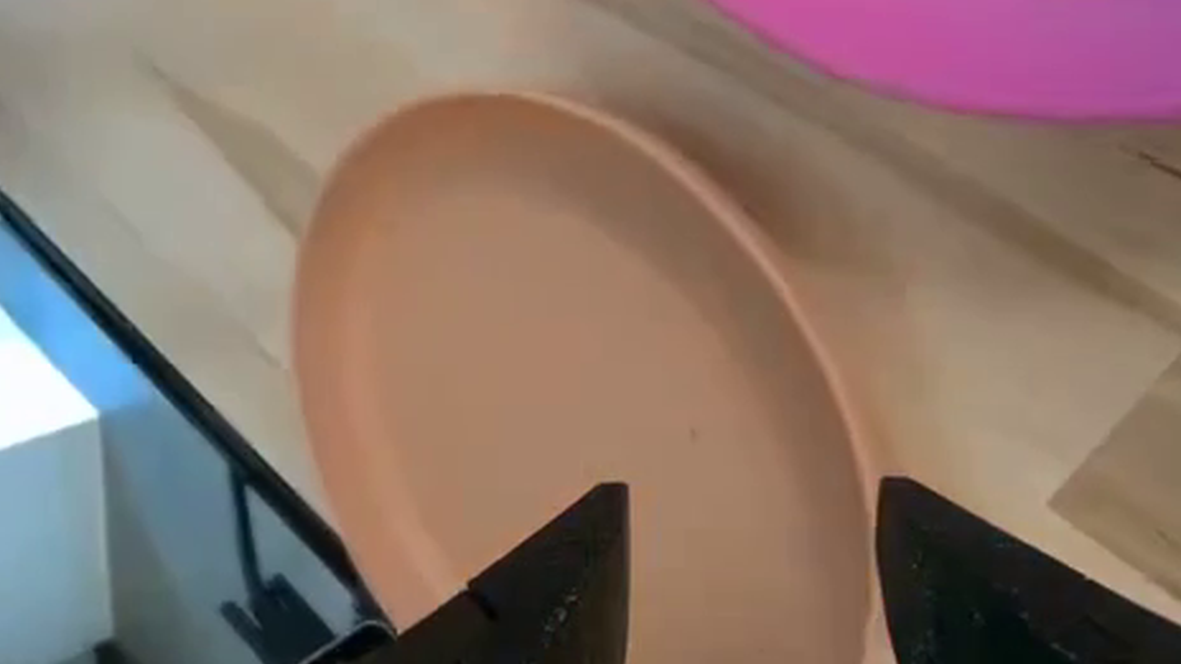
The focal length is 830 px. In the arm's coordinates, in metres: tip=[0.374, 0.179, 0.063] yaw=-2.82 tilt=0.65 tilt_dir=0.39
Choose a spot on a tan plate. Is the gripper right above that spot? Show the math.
Tan plate: pixel (586, 400)
Going straight down, the gripper lands at: (941, 363)
Offset right in the picture ≈ -0.089 m
Offset up in the picture ≈ -0.029 m
Picture right, in the arm's axes = (cos(yaw), sin(yaw)) = (cos(-2.82), sin(-2.82)) = (-0.949, -0.316)
Picture up, in the arm's axes = (-sin(yaw), cos(yaw)) = (0.316, -0.949)
Move = offset right · picture right + offset up · picture up = -0.089 · (-0.949, -0.316) + (-0.029) · (0.316, -0.949) = (0.075, 0.056) m
New position = tip + move = (0.374, 0.179) + (0.075, 0.056) = (0.449, 0.235) m
Distance to move = √(0.075² + 0.056²) = 0.094 m
Lined up (within 0.02 m)? 0.094 ≥ 0.02, so no
